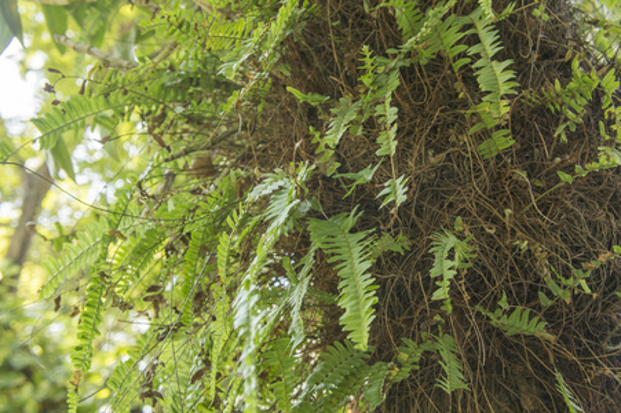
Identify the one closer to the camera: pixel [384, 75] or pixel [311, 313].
pixel [384, 75]
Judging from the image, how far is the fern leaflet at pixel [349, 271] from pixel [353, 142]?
My estimate is 293 mm.
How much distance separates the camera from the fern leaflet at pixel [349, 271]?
That's 836 mm.
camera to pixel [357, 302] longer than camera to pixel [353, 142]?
nope
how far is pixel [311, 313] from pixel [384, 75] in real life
Approximately 481 mm.
